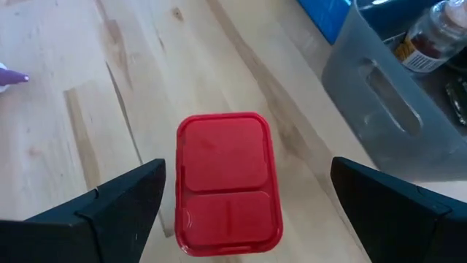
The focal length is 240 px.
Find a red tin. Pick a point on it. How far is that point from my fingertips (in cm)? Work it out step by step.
Where the fingertips would meet: at (255, 171), depth ≈ 10.9 cm
Red tin: at (228, 183), depth ≈ 10.8 cm
Ahead = object depth - fingertip depth = 10.8 - 10.9 = -0.1 cm
Right of the fingertips ≈ -1.2 cm
Down from the fingertips ≈ 0.5 cm
Straight-line distance = √(ahead² + right² + down²) = √((-0.1)² + (-1.2)² + 0.5²) = 1.3 cm
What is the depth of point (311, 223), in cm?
17.8
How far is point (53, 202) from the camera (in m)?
0.180
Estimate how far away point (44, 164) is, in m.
0.191
